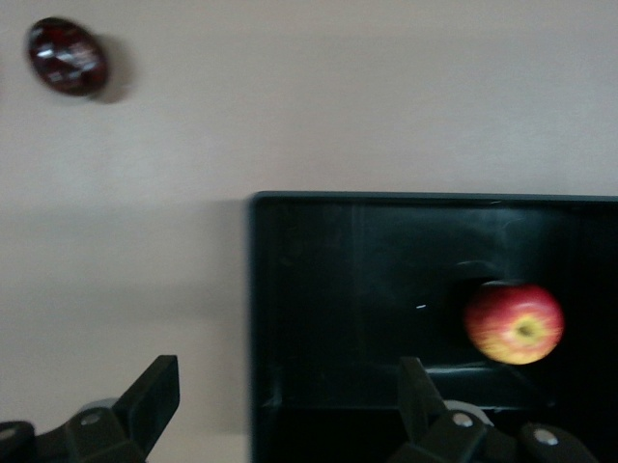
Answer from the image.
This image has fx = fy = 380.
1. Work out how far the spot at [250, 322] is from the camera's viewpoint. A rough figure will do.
About 11 in
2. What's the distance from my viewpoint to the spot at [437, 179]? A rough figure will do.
About 14 in
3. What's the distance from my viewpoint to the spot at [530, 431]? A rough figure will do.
About 4 in
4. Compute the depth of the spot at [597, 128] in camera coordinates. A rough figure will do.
About 14 in
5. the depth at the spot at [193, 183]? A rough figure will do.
About 14 in
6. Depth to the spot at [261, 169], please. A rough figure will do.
About 14 in
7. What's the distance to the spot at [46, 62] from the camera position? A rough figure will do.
About 12 in
